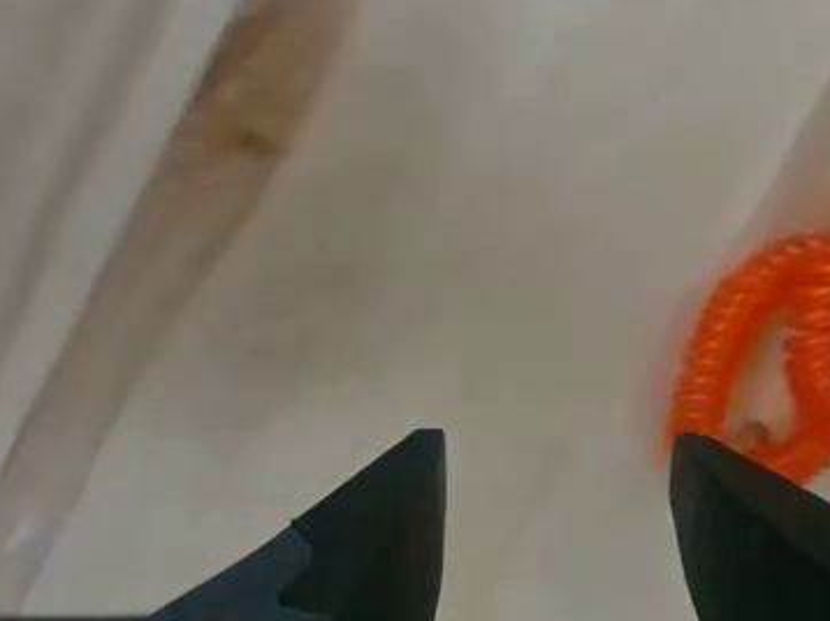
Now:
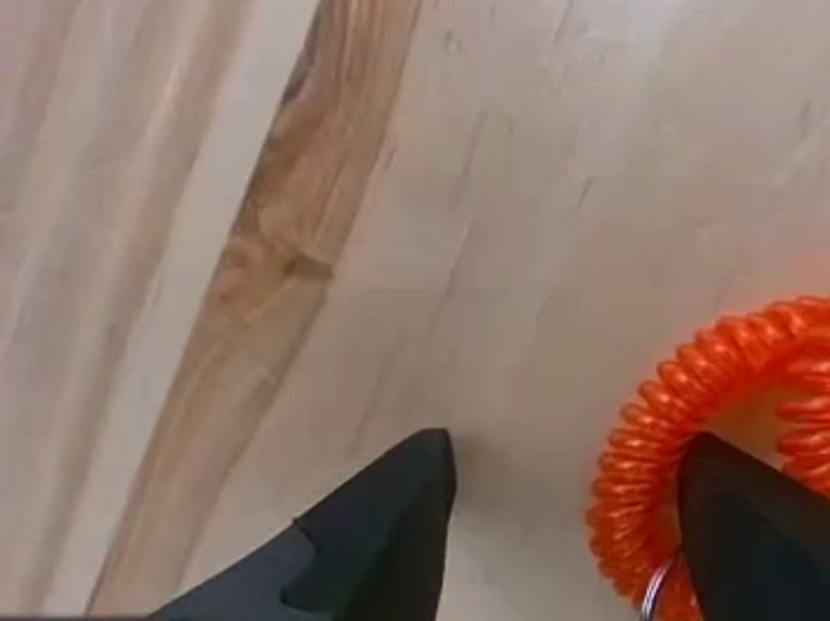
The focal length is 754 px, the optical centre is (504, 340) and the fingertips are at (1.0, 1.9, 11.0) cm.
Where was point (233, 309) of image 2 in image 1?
[185, 175]
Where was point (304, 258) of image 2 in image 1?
[258, 136]
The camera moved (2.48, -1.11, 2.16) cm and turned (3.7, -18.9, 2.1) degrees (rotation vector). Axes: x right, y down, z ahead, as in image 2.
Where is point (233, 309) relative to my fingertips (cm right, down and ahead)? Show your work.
Same point in image 1: (185, 175)
Lens distortion: small
Corrected for the turn = (185, 175) rotated by (-3.7, 18.9, -2.1) degrees = (448, 243)
Disparity in x = 448 − 233 = 215 px
Pixels from centre = 448 − 504 = -56 px
Depth = (focal length × move right − pixels from centre × move ahead) / disparity = (754 × 2.48 − (-56) × 2.16) / 215 = (1869.92 − (-120.96)) / 215 = 1990.88 / 215 = 9.3 cm
Right of the camera = (x − centre x) × depth / focal length = (233 − 504) × 9.3 / 754 = -3.3 cm
Down from the camera = (y − centre y) × depth / focal length = (309 − 340) × 9.3 / 754 = -0.4 cm
Offset = (right, down, depth) − fingertips = (-3.3, -0.4, 9.3) − (1.0, 1.9, 11.0) = (-4.3, -2.3, -1.7) cm
Is that point where the fingertips would close? no
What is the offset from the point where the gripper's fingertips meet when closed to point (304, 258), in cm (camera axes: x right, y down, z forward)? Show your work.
Same point in image 1: (258, 136)
Lens distortion: small
Corrected for the turn = (258, 136) rotated by (-3.7, 18.9, -2.1) degrees = (511, 201)
Disparity in x = 511 − 304 = 207 px
Pixels from centre = 511 − 504 = 7 px
Depth = (focal length × move right − pixels from centre × move ahead) / disparity = (754 × 2.48 − 7 × 2.16) / 207 = (1869.92 − 15.12) / 207 = 1854.8 / 207 = 9.0 cm
Right of the camera = (x − centre x) × depth / focal length = (304 − 504) × 9.0 / 754 = -2.4 cm
Down from the camera = (y − centre y) × depth / focal length = (258 − 340) × 9.0 / 754 = -1.0 cm
Offset = (right, down, depth) − fingertips = (-2.4, -1.0, 9.0) − (1.0, 1.9, 11.0) = (-3.4, -2.9, -2.0) cm
Is that point where the fingertips would close? no
